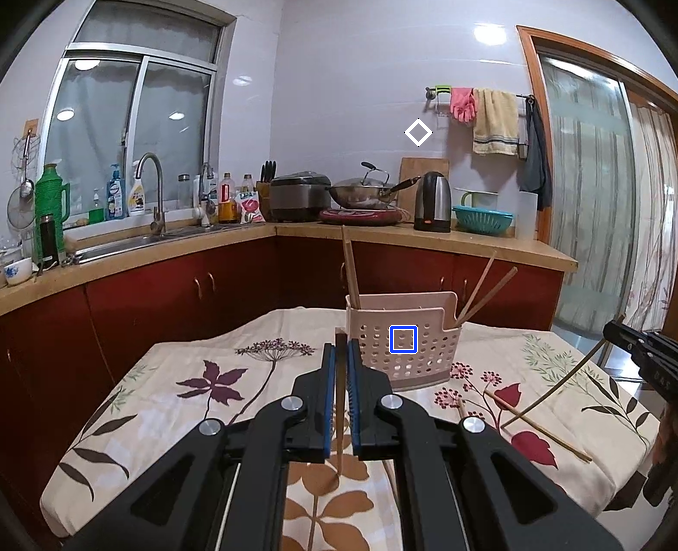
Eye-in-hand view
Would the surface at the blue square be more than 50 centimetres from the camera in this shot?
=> no
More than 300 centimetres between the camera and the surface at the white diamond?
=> no
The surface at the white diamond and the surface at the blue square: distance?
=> 127.5 centimetres
